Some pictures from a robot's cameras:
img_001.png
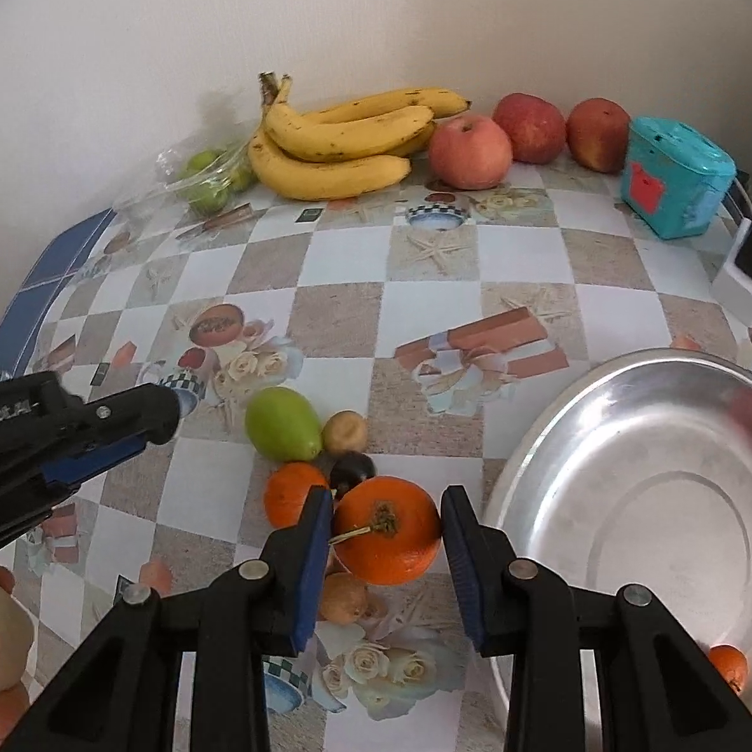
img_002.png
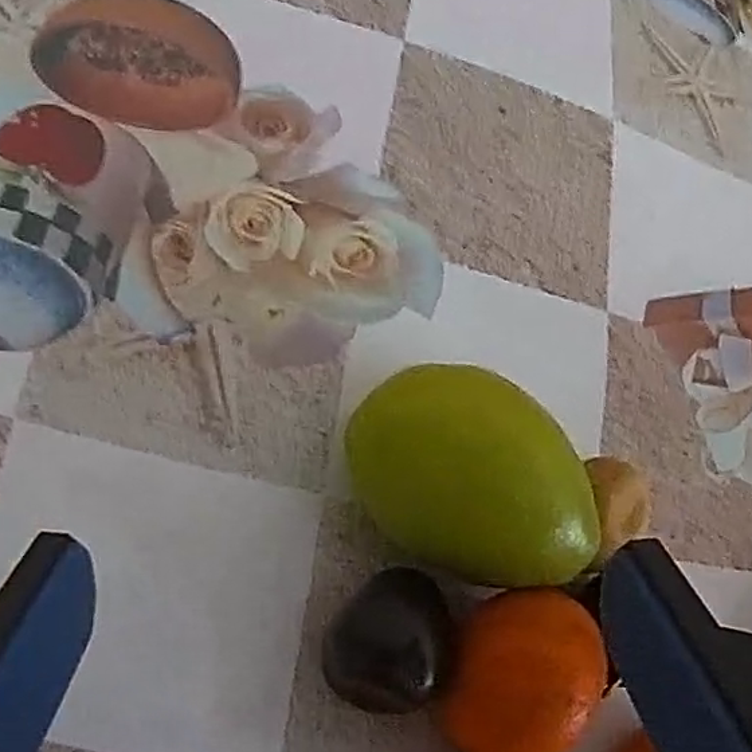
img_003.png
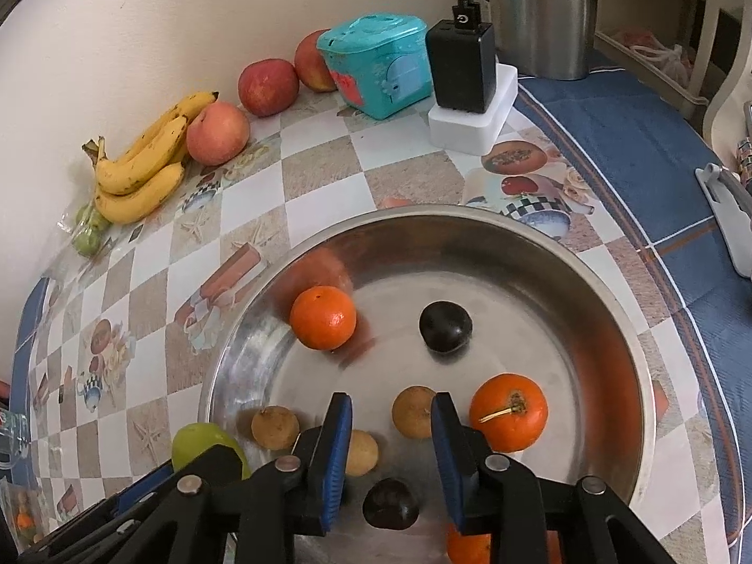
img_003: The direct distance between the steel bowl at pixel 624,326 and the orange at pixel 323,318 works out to 15.0 centimetres.
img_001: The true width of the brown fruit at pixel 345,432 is 2.5 centimetres.
